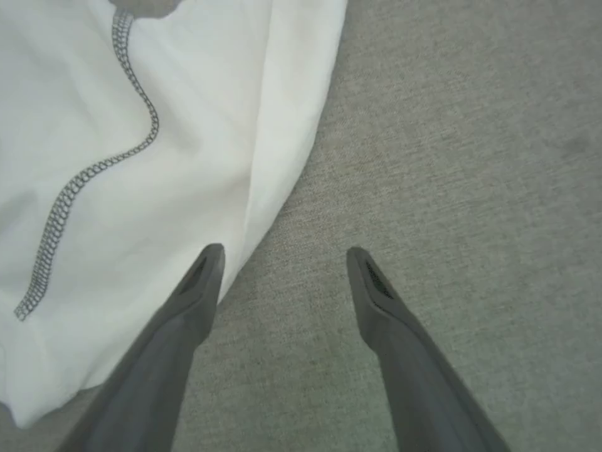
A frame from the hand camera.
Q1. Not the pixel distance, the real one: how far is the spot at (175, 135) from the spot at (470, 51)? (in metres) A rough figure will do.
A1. 0.14 meters.

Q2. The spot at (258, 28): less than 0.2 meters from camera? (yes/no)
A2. Yes.

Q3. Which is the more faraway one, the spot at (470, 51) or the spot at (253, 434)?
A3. The spot at (470, 51).

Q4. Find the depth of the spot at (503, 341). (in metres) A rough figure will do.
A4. 0.12 meters.

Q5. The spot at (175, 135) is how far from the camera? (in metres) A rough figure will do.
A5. 0.13 meters.

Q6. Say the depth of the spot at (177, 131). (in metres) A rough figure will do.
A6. 0.13 meters.

